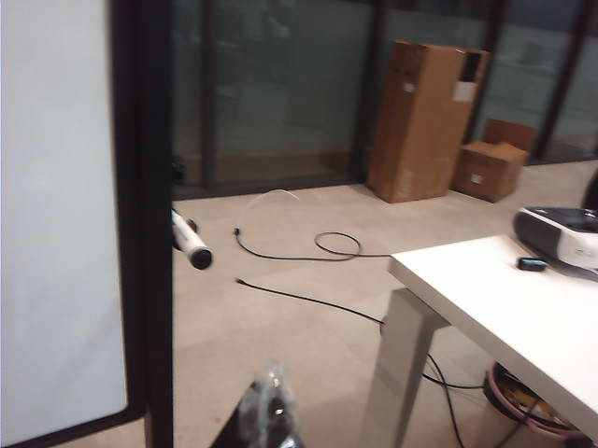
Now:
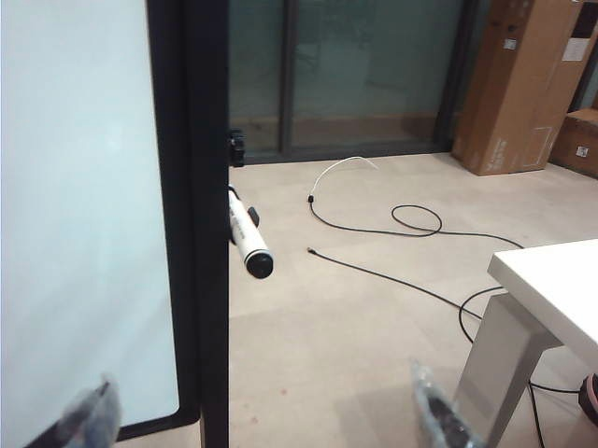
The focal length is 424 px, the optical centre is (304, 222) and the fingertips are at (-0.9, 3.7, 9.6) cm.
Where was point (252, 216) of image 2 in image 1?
[192, 226]
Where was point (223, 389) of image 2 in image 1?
[168, 393]
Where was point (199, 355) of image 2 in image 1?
[147, 350]
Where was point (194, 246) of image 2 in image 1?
[143, 251]
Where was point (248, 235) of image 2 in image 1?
[190, 238]
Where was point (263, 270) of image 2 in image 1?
[204, 262]
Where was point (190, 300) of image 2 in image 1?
[138, 299]
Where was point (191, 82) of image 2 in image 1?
[145, 117]
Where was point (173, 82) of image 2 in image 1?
[129, 117]
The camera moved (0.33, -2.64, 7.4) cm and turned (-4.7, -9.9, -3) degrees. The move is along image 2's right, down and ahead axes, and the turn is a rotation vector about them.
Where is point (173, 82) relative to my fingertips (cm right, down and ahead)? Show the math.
Match in image 1: (129, 117)
Lens distortion: small
With the camera's turn undone = (129, 117) rotated by (4.7, 9.9, 3) degrees = (213, 79)
Disparity in x = 213 - 173 = 40 px
Pixels from centre = 213 - 304 = -91 px
Depth = (focal length * move right - pixels from centre * move ahead) / disparity = (424 * 0.33 - (-91) * 7.4) / 40 = (139.92 - (-673.4)) / 40 = 813.32 / 40 = 20.3 cm
Right of the camera = (x - centre x) * depth / focal length = (173 - 304) * 20.3 / 424 = -6.3 cm
Down from the camera = (y - centre y) * depth / focal length = (82 - 222) * 20.3 / 424 = -6.7 cm
Offset = (right, down, depth) - fingertips = (-6.3, -6.7, 20.3) - (-0.9, 3.7, 9.6) = (-5.4, -10.4, 10.7) cm
Would the fingertips close on that exact spot? no
